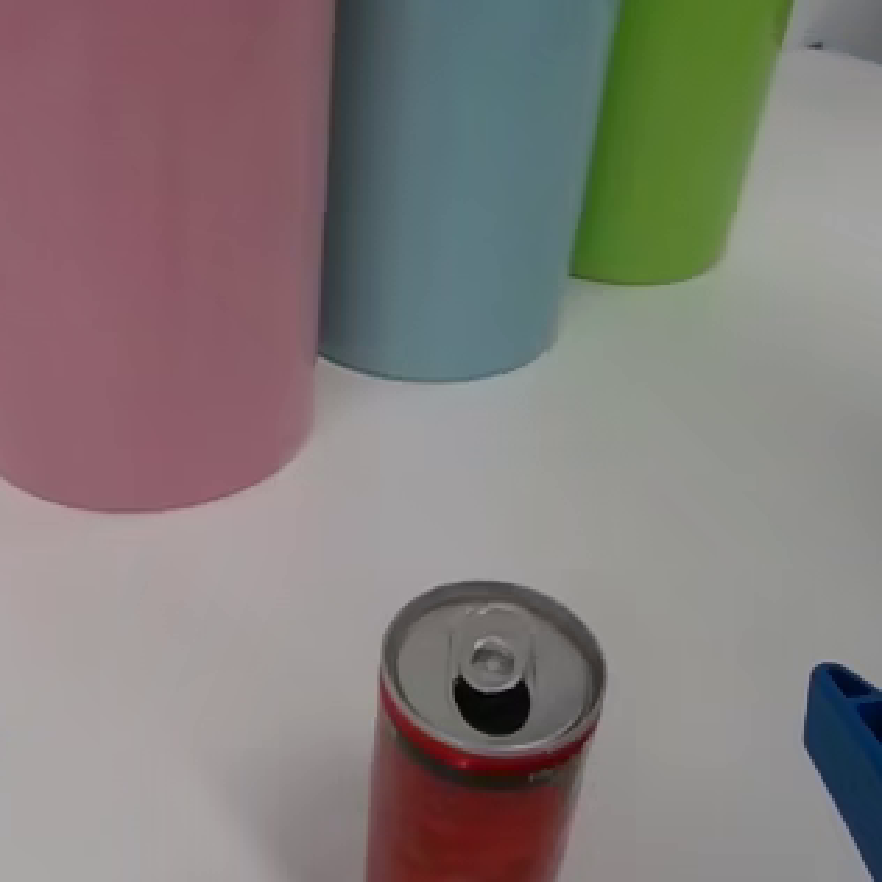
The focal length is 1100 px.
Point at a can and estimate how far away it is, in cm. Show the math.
Pixel: (475, 796)
Edges: (373, 777), (576, 794)
Size in pixels = √((576 - 373)² + (794 - 777)²) = 204 px
Actual size ≈ 4.8 cm
Depth = focal length · actual size / size in pixels = 1100 · 4.8 / 204 = 25.9 cm
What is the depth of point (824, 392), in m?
0.551
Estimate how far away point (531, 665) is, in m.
0.256
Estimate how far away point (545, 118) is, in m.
0.475
